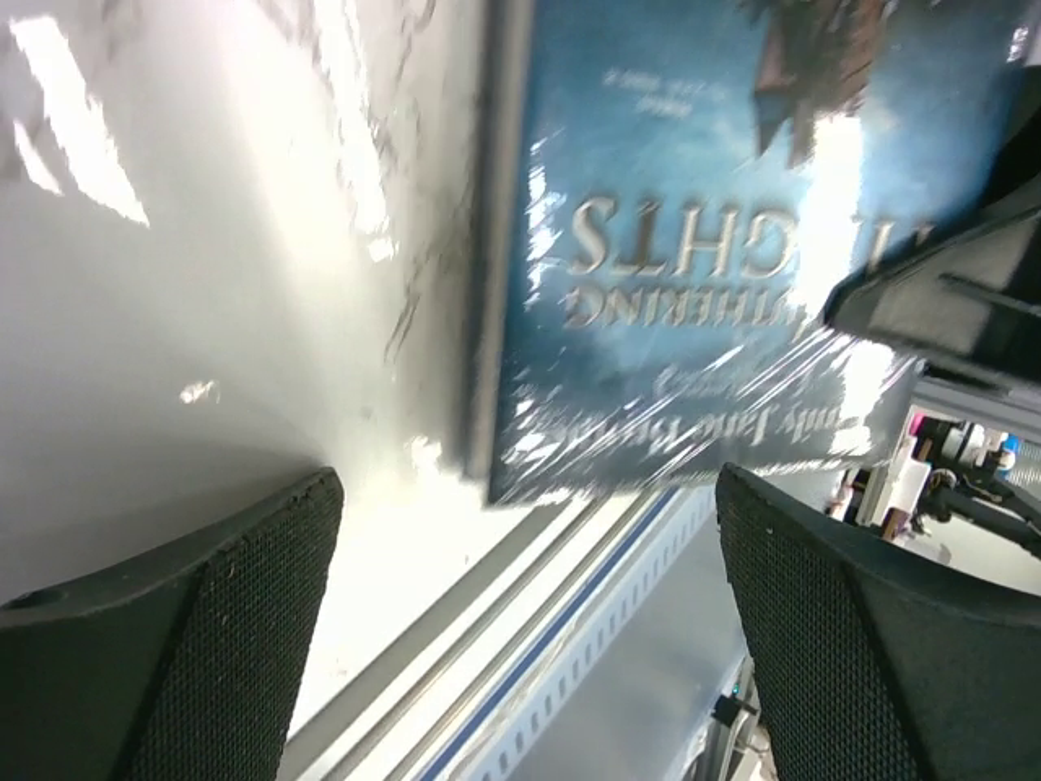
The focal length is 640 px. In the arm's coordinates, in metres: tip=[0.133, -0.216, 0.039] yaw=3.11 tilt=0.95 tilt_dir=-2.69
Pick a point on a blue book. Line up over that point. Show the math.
Blue book: at (703, 161)
Going straight down, the gripper lands at: (419, 424)
Error right in the picture ≈ 0.059 m
Error up in the picture ≈ 0.063 m
Picture right, in the arm's axes = (cos(yaw), sin(yaw)) = (cos(3.11), sin(3.11)) = (-1.000, 0.032)
Picture up, in the arm's axes = (-sin(yaw), cos(yaw)) = (-0.032, -1.000)
Move = error right × picture right + error up × picture up = 0.059 × (-1.000, 0.032) + 0.063 × (-0.032, -1.000) = (-0.061, -0.061) m
Goal = tip + move = (0.133, -0.216) + (-0.061, -0.061) = (0.072, -0.277) m
Distance to move = √((-0.061)² + (-0.061)²) = 0.086 m
Lined up already (within 0.02 m)? 0.086 ≥ 0.02, so no
